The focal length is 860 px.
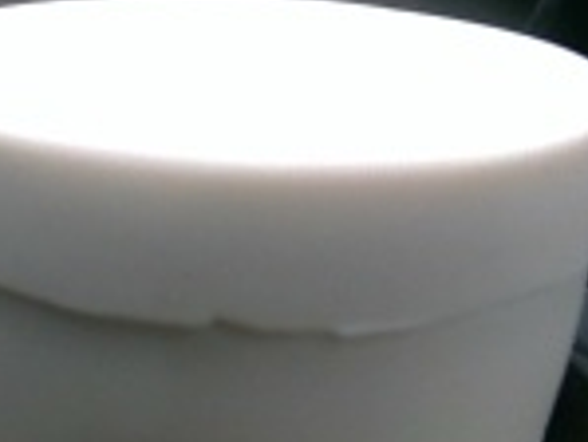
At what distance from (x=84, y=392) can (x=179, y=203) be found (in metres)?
0.016

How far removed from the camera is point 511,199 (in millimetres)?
58

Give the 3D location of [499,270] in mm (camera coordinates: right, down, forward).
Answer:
(13, 3, 59)

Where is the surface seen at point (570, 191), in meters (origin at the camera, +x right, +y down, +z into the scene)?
(0.018, -0.002, 0.062)

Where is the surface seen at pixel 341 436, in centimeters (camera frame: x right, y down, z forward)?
(0.3, 1.5, 5.9)

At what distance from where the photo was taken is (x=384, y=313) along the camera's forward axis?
0.184 ft

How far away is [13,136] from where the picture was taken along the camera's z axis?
52 millimetres

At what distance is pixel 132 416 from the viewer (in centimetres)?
5.7

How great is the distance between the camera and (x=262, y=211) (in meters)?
0.052

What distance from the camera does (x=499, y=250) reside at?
5.9 cm

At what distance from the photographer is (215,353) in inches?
2.16

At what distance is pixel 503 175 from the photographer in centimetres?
5.7

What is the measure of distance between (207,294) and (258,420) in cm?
1.0

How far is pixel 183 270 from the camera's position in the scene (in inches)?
2.06

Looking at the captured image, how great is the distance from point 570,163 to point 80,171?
0.032m
